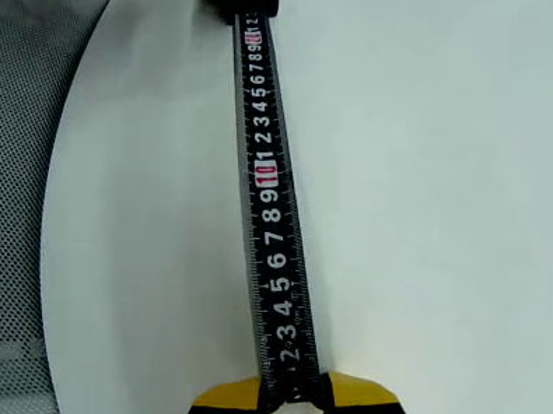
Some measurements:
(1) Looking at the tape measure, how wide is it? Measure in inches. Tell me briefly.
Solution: Close to 0.9in.
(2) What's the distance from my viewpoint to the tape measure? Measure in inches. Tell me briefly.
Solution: It's roughly 4.5in from the lens.
